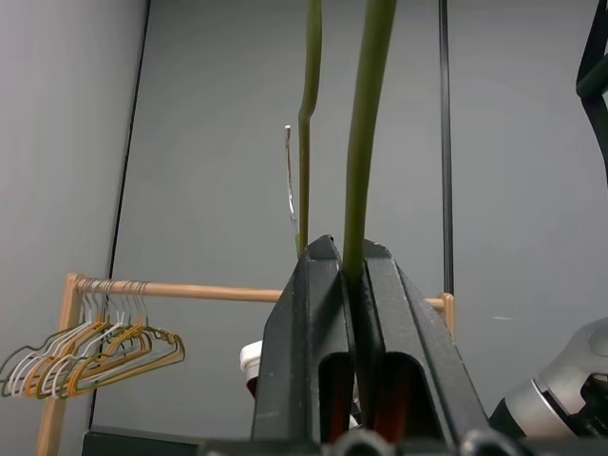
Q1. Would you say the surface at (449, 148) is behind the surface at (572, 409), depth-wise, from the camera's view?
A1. Yes.

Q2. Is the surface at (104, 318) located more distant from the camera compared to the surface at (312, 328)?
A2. Yes.

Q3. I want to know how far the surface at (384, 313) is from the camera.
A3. 67 mm or so.

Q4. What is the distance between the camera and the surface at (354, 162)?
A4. About 69 mm.

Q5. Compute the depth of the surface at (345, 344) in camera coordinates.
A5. Depth: 63 mm.

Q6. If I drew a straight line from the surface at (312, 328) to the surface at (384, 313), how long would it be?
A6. Around 13 mm.

